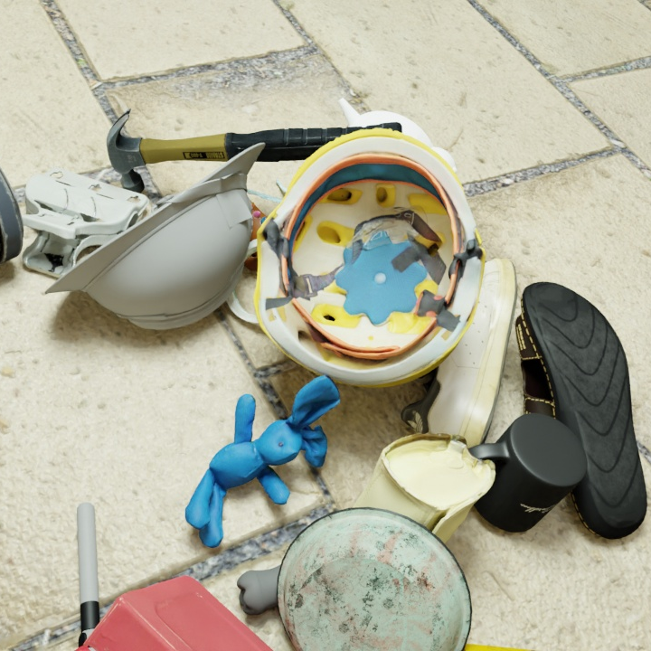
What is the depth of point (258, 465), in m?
0.717
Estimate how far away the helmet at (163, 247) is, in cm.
85.1
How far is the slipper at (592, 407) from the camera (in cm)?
84.3
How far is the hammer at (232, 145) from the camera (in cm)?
92.0
